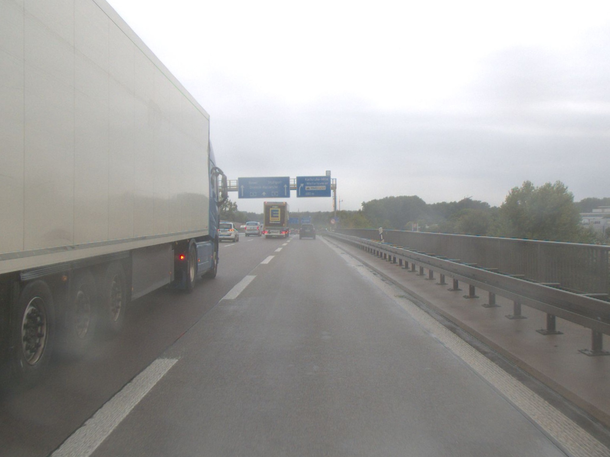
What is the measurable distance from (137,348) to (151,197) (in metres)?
2.98

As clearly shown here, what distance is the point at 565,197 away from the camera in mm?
64644

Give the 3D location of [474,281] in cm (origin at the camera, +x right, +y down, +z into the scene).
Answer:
(321, 96, 1222)

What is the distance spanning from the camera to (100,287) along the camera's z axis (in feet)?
25.5

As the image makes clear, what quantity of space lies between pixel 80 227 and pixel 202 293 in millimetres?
6727

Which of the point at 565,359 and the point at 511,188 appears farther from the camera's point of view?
the point at 511,188

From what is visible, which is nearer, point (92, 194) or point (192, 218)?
point (92, 194)

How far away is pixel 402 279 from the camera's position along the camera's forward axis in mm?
16187

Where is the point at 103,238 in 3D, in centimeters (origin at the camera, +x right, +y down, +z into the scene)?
(-234, 11, 760)

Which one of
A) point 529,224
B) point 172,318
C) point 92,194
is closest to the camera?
point 92,194

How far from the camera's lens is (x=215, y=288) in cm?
1438

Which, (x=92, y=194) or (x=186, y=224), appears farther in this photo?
(x=186, y=224)

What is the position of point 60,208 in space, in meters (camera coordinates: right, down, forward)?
(-2.30, -0.18, 6.18)

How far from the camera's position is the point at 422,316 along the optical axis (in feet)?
32.7

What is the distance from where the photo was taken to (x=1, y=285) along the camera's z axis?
15.2 feet

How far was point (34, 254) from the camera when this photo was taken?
18.3ft

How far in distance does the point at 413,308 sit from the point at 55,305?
20.6 feet

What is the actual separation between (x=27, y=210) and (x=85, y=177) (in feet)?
4.88

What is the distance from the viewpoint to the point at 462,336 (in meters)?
8.35

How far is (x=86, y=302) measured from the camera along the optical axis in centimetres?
748

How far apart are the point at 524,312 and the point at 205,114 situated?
8.91 m

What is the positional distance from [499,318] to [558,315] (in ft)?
3.40

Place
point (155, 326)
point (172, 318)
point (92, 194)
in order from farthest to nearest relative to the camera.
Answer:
point (172, 318)
point (155, 326)
point (92, 194)
